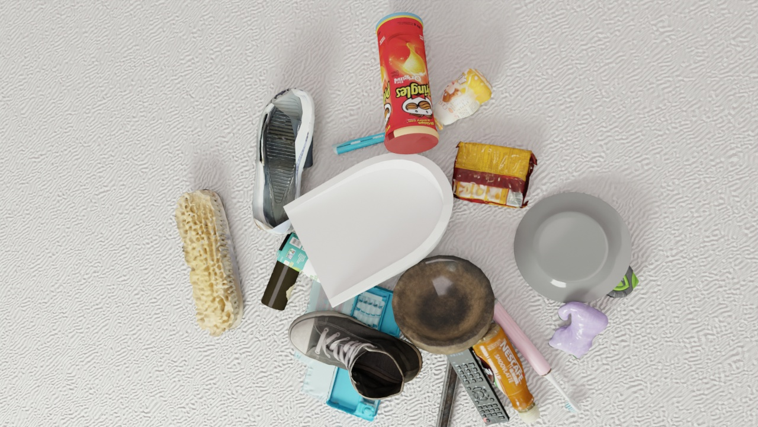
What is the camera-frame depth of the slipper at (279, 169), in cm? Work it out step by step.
Edge pixels: (291, 88), (280, 234)
Real size across the view ≈ 26.2 cm
Size in the image = √((291 − 280)² + (234 − 88)²) = 146 px
Focal length ≈ 540 px
Distance from the camera = focal length × real size ÷ size in the image = 540 × 26.2 ÷ 146 = 96.9 cm
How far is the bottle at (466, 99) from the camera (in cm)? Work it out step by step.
Edge pixels: (435, 122), (487, 80)
Real size across the view ≈ 11.1 cm
Size in the image = √((487 − 435)² + (122 − 80)²) = 67 px
Distance from the camera = focal length × real size ÷ size in the image = 540 × 11.1 ÷ 67 = 89.5 cm
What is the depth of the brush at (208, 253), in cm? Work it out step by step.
Edge pixels: (196, 191), (225, 332)
Real size across the view ≈ 26.6 cm
Size in the image = √((225 − 196)² + (332 − 191)²) = 144 px
Distance from the camera = focal length × real size ÷ size in the image = 540 × 26.6 ÷ 144 = 99.8 cm
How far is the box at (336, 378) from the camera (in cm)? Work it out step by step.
Edge pixels: (377, 286), (346, 413)
Real size across the view ≈ 23.1 cm
Size in the image = √((377 − 346)² + (413 − 286)²) = 131 px
Distance from the camera = focal length × real size ÷ size in the image = 540 × 23.1 ÷ 131 = 95.2 cm
